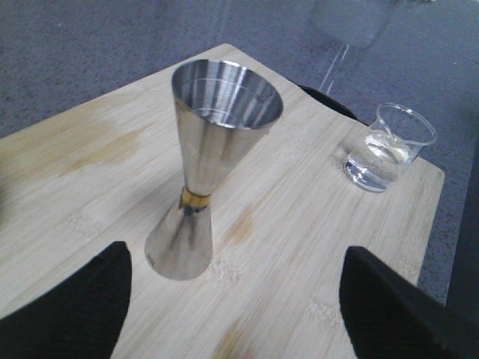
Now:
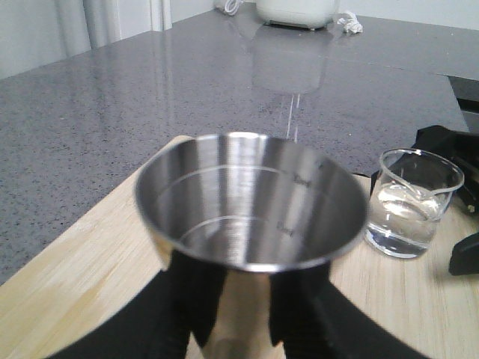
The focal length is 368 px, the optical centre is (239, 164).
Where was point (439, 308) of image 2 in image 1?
[377, 227]
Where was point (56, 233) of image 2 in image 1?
[113, 88]
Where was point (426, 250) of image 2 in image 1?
[386, 188]
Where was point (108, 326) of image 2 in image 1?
on the gripper
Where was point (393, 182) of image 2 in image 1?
[380, 129]
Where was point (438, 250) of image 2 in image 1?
[396, 192]
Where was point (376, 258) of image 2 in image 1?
[345, 182]
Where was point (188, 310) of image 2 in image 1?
on the gripper
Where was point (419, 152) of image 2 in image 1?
[410, 112]
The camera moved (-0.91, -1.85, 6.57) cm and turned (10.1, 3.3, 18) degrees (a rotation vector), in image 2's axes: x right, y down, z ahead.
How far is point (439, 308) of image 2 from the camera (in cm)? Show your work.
Match in image 1: (377, 227)
Lens distortion: small
With the camera's turn undone = (377, 227) rotated by (-10.1, -3.3, -18) degrees = (381, 249)
Disparity in y = 249 - 308 = -59 px
Pixels from centre = 249 - 164 = 85 px
Depth = (focal length * move down - pixels from centre * move ahead) / disparity = (368 * (-1.85) - 85 * 6.57) / (-59) = (-680.8 - 558.45) / (-59) = -1239.25 / (-59) = 21.0 cm
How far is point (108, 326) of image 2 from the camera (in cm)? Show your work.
Match in image 1: it moves with the camera, so can't triangulate
Depth ≈ 7.0 cm
